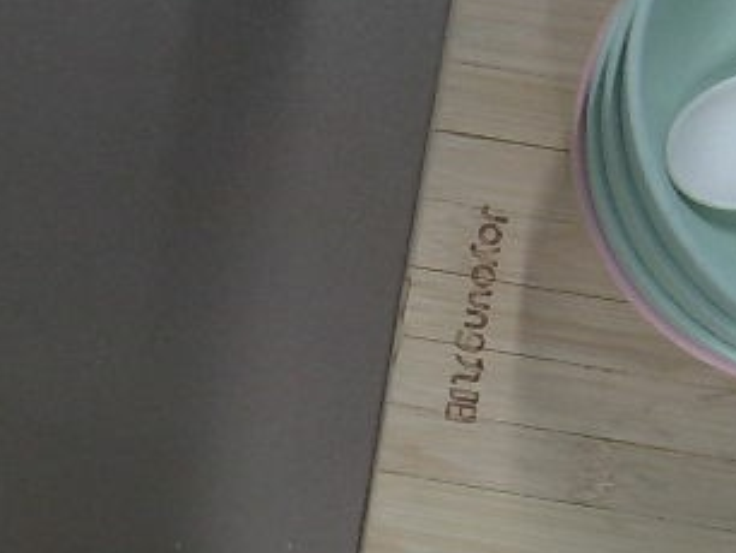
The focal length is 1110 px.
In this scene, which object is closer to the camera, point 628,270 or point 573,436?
point 628,270

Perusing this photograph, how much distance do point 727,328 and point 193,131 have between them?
0.191 m

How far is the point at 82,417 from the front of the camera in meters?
0.369

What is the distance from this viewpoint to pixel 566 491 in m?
0.359

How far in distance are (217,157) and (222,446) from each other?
3.84 inches

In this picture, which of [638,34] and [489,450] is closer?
[638,34]

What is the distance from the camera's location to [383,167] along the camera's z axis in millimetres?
379

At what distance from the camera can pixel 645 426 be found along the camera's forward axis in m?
0.362

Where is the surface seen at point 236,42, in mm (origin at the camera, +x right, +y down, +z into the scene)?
(-44, -79, 380)

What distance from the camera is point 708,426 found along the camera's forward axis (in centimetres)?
36.3

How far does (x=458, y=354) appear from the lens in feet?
1.183

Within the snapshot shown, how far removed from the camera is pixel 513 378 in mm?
361

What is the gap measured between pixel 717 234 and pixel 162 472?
0.626 ft

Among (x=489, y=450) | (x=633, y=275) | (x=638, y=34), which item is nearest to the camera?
(x=638, y=34)

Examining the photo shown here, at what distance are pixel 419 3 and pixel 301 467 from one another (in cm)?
16.1

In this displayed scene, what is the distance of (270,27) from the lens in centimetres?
38.1

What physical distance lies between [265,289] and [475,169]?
0.079m

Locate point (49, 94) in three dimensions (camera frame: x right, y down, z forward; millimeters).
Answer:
(-108, -61, 376)

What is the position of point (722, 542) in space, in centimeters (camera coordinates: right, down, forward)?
(11.4, 8.6, 36.1)

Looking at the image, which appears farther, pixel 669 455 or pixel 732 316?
pixel 669 455

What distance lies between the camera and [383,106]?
1.248 ft

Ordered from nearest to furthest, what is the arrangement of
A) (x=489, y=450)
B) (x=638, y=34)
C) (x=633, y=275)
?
(x=638, y=34), (x=633, y=275), (x=489, y=450)

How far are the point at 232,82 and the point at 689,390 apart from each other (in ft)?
0.594
